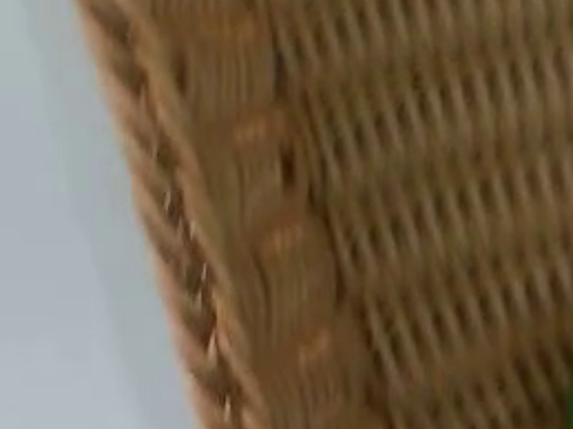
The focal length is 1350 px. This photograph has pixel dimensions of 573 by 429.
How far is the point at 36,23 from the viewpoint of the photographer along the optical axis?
0.333 metres

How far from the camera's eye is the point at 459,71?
1.029 feet

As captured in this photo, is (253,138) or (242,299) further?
(253,138)

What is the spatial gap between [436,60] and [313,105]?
0.031 m

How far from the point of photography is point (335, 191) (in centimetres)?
31.4

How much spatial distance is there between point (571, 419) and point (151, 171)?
0.335ft

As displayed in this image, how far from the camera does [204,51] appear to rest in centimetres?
28.9

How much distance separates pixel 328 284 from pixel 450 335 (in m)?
0.030

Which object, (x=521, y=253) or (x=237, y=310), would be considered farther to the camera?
(x=521, y=253)

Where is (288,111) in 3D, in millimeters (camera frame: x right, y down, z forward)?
(1, -24, 316)

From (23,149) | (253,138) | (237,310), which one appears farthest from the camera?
(23,149)

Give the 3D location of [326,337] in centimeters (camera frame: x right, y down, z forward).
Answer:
(0.9, 2.7, 29.7)

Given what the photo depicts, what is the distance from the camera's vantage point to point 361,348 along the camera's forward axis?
0.308 meters

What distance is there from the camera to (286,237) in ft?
0.968

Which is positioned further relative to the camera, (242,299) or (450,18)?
(450,18)

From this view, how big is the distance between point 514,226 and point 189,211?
0.270 ft

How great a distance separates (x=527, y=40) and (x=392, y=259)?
0.060 m

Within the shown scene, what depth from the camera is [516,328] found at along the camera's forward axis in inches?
12.00

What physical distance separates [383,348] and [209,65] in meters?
0.075

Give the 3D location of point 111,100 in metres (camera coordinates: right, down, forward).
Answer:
(-0.034, -0.023, 0.272)

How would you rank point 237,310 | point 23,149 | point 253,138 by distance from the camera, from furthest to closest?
point 23,149
point 253,138
point 237,310

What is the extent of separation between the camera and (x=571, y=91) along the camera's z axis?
31.0 cm

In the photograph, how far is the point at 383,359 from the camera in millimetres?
307
